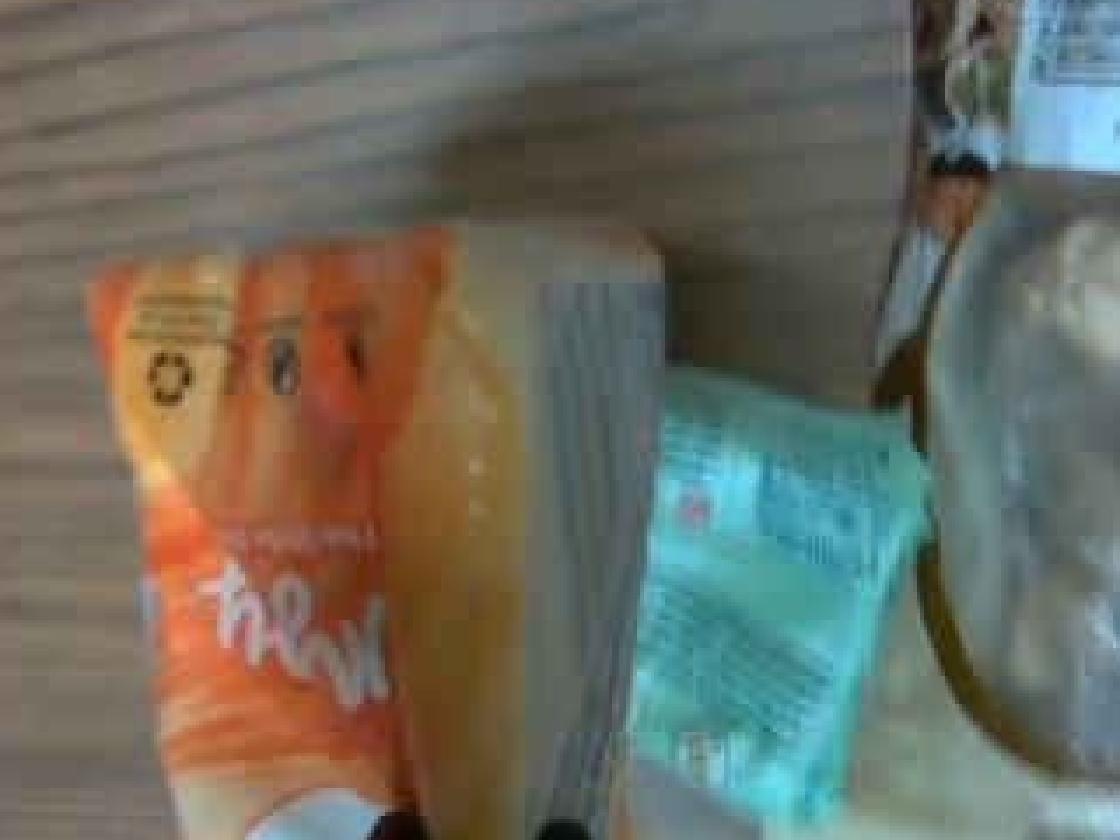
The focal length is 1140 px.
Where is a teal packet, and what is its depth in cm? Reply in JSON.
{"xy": [792, 481], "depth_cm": 17.9}
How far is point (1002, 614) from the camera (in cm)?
17.7
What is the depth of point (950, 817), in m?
0.186
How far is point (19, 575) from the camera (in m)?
0.229
